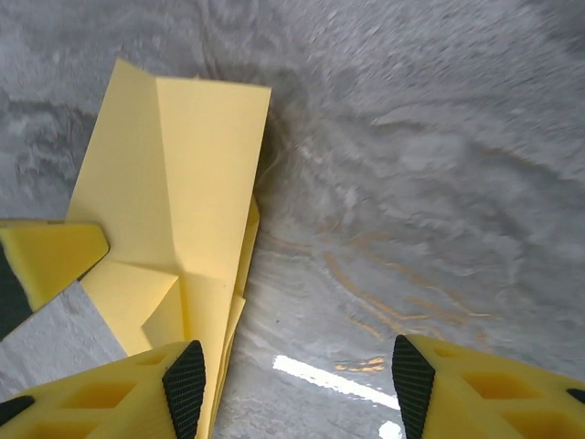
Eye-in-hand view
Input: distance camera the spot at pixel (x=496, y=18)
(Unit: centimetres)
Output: Close to 13 centimetres.
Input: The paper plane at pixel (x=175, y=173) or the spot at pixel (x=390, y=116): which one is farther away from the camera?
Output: It would be the paper plane at pixel (x=175, y=173).
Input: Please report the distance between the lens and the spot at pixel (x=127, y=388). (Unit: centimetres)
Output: I'd estimate 7 centimetres.
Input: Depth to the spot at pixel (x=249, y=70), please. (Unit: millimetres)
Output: 185 millimetres.
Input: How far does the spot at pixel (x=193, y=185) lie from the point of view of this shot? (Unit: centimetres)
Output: The camera is 17 centimetres from the spot at pixel (x=193, y=185).
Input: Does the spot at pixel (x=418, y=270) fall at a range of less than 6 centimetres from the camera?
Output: no
